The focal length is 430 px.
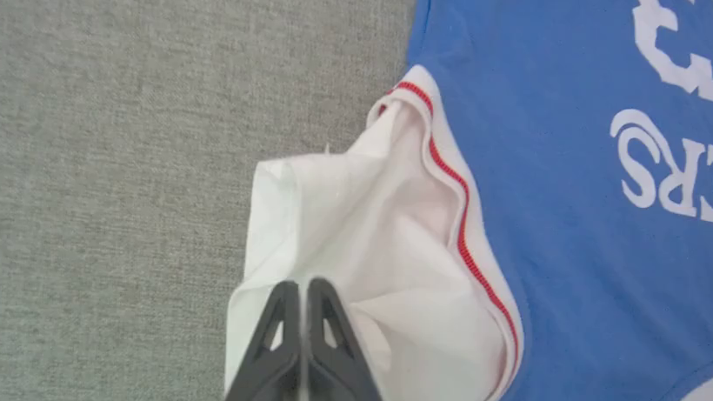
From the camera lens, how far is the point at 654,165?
19.7 cm

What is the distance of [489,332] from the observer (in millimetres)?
133

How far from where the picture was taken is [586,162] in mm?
184

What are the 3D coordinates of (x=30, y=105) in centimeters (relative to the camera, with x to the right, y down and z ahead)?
(-9.9, -3.0, 12.6)

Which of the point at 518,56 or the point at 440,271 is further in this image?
the point at 518,56

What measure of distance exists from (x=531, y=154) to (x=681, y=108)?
0.314ft

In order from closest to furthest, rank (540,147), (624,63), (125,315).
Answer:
(125,315), (540,147), (624,63)

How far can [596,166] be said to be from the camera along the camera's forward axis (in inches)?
7.29

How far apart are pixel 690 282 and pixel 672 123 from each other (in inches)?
2.85

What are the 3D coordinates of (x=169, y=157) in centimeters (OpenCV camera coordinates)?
(-6.0, -1.4, 13.5)

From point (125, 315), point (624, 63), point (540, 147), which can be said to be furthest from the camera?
point (624, 63)

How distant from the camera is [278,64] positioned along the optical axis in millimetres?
155

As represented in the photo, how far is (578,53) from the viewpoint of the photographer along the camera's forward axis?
199mm

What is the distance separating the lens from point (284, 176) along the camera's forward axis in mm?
124

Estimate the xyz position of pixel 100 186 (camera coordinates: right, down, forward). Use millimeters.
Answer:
(-79, -5, 127)

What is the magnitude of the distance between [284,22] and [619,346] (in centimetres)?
17.8

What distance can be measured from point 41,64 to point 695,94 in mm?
276

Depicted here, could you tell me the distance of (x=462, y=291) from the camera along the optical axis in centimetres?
13.3

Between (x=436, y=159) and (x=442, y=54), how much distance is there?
45 millimetres

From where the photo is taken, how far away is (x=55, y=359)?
0.370ft

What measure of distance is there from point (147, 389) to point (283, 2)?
141 millimetres

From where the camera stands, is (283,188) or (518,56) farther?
(518,56)
